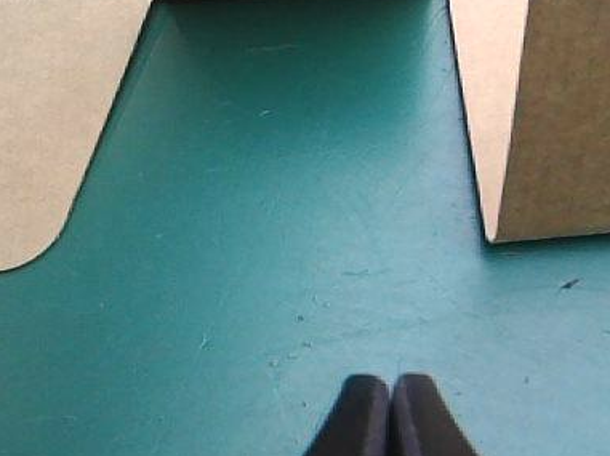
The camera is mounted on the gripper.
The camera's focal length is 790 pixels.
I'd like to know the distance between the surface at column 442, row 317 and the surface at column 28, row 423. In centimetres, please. Approx. 11.6 cm
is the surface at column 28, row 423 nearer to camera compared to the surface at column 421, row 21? Yes
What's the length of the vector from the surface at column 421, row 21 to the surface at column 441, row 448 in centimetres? Approx. 19.9 cm
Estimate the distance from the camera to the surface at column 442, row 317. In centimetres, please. Approx. 22.3 cm
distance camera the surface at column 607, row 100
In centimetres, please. Approx. 18.1 cm
